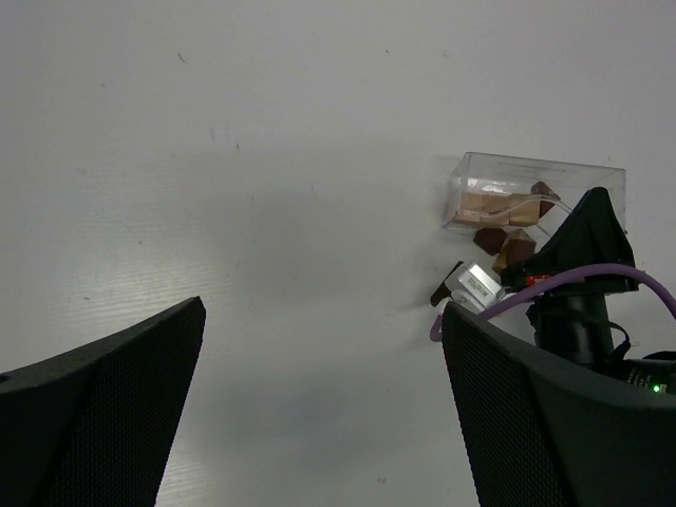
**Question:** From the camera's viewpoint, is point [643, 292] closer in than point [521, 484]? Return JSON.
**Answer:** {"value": false}

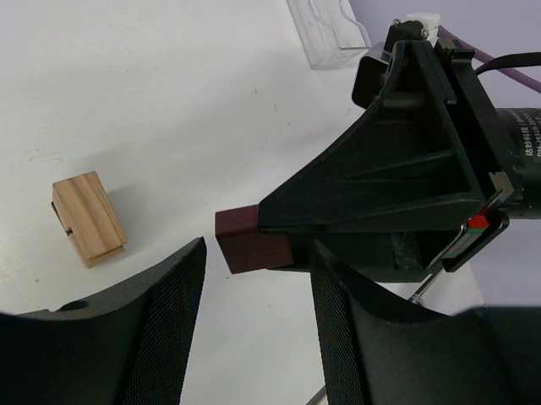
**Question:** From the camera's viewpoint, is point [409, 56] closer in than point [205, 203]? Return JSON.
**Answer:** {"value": true}

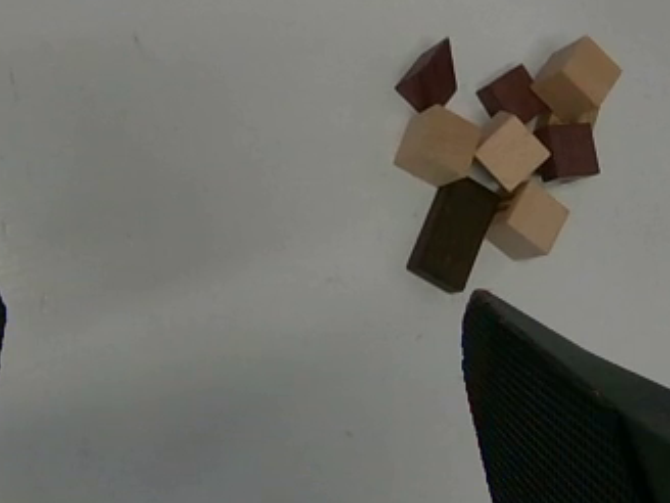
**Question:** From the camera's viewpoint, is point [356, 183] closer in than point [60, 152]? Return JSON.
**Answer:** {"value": false}

